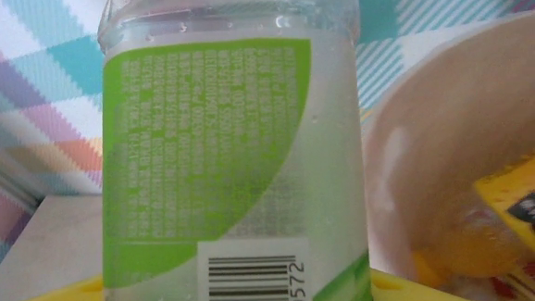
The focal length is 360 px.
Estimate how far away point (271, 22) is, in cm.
6.6
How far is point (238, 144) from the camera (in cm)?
6.3
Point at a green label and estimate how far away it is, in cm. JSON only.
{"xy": [221, 139], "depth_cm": 6.3}
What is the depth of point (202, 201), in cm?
6.2
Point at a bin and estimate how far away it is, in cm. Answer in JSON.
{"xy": [447, 149], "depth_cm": 30.0}
